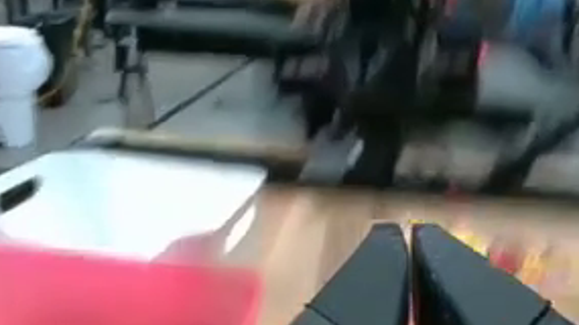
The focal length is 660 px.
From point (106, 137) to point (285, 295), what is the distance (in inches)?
18.03

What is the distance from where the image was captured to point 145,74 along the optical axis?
4.101 ft

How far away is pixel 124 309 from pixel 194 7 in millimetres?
949

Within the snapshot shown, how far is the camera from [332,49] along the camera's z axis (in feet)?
1.918

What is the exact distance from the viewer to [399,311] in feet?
0.242

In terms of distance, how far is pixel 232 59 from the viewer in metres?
1.144

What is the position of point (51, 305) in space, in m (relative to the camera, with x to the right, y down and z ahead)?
(-0.145, 0.088, 0.422)

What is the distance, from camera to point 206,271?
0.428 metres

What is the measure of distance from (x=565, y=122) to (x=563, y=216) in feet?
0.350

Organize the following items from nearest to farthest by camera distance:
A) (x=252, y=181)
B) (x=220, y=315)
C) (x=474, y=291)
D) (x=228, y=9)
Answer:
1. (x=474, y=291)
2. (x=220, y=315)
3. (x=252, y=181)
4. (x=228, y=9)

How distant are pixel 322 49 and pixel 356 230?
189 millimetres

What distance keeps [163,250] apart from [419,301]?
0.381 meters

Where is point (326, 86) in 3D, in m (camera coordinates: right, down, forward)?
(0.035, -0.071, 0.607)

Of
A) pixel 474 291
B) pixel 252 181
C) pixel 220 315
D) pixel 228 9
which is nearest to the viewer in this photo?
pixel 474 291

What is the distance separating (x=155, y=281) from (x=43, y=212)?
20.3 centimetres

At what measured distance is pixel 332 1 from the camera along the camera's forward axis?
60.0 centimetres

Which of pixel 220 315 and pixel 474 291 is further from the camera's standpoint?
pixel 220 315

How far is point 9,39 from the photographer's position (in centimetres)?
364.6

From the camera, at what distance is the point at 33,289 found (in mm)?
422

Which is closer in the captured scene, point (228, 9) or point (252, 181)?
point (252, 181)

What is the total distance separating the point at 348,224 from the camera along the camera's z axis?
26.72 inches

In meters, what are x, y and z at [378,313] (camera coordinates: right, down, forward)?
(0.010, 0.017, 0.073)
